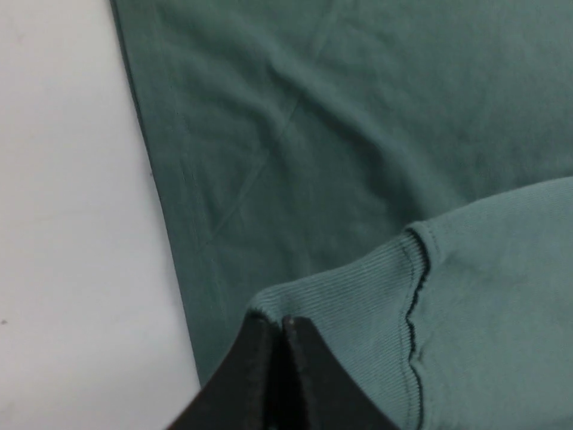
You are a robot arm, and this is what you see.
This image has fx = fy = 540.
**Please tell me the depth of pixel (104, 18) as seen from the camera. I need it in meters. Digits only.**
0.326

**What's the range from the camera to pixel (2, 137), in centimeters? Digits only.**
31.3

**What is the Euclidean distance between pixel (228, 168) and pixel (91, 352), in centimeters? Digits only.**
13.0

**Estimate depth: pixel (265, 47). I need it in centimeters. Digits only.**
32.6

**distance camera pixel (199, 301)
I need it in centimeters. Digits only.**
30.4

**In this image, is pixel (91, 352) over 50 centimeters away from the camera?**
no

